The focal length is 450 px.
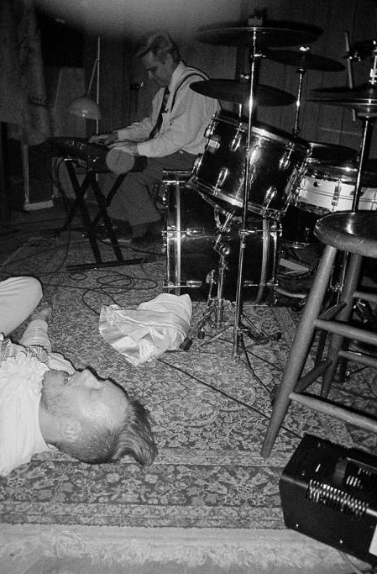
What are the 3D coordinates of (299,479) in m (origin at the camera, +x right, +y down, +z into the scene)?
(0.28, 0.48, 1.15)

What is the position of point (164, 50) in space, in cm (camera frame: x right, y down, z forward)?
(-17, -173, 325)

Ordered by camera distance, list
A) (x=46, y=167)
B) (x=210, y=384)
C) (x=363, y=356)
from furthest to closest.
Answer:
(x=46, y=167) → (x=210, y=384) → (x=363, y=356)

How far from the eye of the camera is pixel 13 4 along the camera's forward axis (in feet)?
12.1

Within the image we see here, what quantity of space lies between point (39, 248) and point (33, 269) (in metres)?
0.45

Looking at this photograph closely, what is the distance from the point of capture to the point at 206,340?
90.1 inches

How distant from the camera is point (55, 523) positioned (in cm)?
128

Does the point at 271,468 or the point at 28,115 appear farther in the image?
the point at 28,115

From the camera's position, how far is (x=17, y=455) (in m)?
1.33

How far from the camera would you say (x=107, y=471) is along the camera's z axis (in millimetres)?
1485

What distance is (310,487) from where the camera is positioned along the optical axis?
113 cm

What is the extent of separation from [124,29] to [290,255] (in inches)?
133

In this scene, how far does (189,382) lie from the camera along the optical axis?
6.50 feet

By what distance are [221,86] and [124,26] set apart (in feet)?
11.6

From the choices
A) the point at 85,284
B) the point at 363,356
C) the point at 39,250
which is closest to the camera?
the point at 363,356

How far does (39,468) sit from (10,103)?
340 centimetres

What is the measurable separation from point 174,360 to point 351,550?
115cm

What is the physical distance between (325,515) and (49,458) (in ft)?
2.92

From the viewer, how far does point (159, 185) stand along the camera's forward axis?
3.46 metres

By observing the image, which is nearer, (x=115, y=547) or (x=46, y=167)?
(x=115, y=547)

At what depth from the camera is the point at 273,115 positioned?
157 inches

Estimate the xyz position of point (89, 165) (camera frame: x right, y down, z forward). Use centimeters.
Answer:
(-62, -77, 281)

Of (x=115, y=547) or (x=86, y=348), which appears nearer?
(x=115, y=547)
